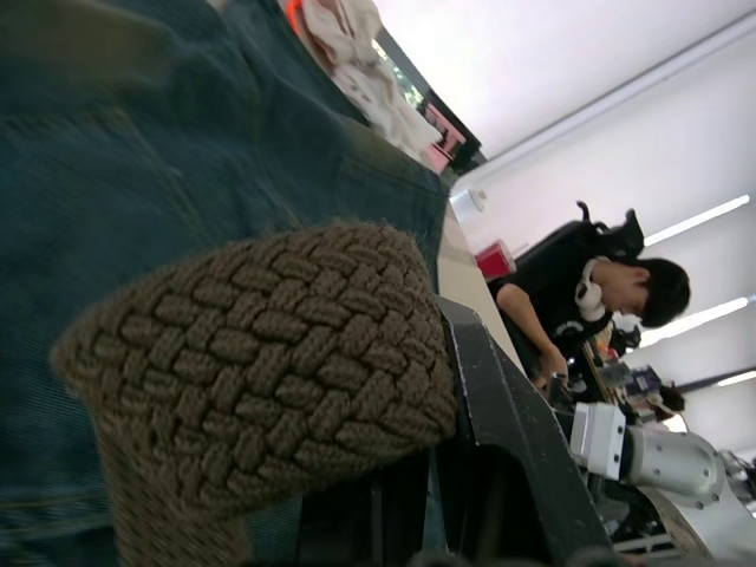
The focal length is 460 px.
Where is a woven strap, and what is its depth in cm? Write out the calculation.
Position in the image: (272, 369)
Edges: (215, 252), (303, 491)
Size in pixels = sqrt((303 - 215)^2 + (491 - 252)^2) = 255 px
True size ≈ 3.5 cm
Depth = focal length * true size / size in pixels = 460 * 3.5 / 255 = 6.3 cm
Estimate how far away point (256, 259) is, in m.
0.065
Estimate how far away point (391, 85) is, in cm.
54.5
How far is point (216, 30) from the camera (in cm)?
30.7
